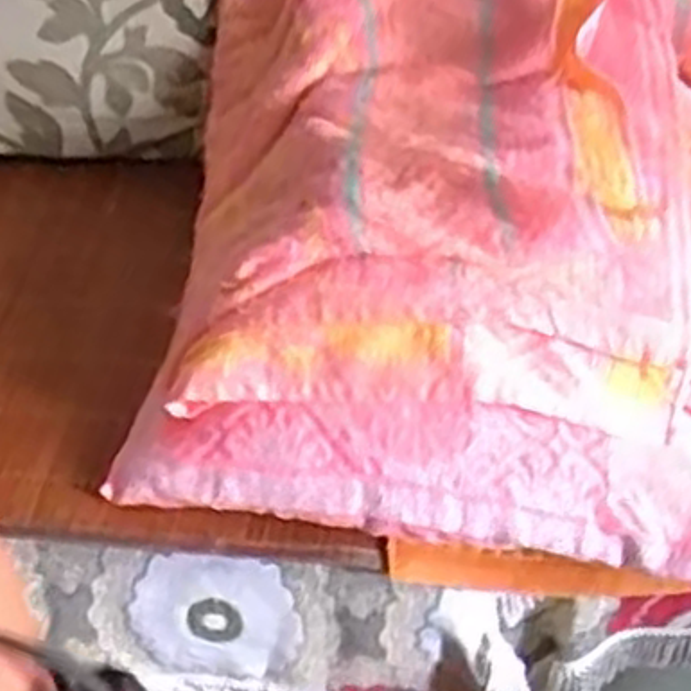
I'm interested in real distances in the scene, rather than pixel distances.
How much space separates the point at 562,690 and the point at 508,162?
1.258 feet

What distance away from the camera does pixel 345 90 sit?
924 mm

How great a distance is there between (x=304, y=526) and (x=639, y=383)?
241mm

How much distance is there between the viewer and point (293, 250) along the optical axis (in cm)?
78.9

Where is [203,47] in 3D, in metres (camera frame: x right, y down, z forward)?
(-0.121, -0.254, 1.035)

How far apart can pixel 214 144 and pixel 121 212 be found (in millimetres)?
107

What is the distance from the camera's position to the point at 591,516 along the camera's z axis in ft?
2.439

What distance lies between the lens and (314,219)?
31.10 inches

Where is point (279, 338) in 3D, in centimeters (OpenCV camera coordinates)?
(-4.3, -0.5, 78.7)

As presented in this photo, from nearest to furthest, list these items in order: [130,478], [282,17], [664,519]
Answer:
[664,519] → [130,478] → [282,17]

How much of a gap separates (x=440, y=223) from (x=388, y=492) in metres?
0.176

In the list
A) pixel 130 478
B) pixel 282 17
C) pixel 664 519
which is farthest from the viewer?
pixel 282 17

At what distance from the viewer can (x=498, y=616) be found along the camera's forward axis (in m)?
0.841

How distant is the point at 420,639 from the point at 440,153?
339mm

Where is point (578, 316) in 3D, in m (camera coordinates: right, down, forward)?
(0.151, -0.019, 0.768)

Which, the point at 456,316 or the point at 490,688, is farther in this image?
the point at 490,688

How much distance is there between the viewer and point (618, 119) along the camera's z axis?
2.755ft

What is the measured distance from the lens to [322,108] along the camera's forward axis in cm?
93.6

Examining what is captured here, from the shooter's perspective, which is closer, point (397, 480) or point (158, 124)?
point (397, 480)

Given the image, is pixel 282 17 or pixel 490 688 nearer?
pixel 490 688

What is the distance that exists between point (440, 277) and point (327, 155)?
0.502 feet

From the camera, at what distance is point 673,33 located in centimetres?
86.5

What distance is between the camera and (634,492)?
0.731 metres
